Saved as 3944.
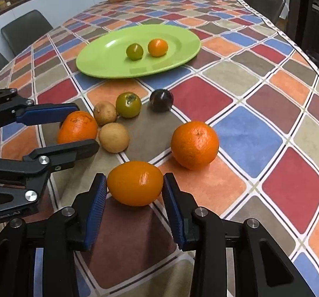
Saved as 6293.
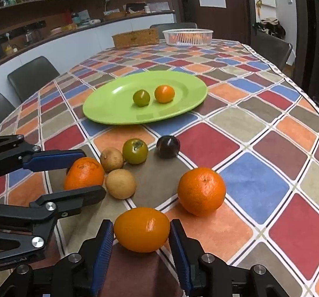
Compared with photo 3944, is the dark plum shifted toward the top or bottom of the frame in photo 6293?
bottom

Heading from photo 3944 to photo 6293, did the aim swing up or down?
up

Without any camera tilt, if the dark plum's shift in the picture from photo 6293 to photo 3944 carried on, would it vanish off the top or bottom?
top

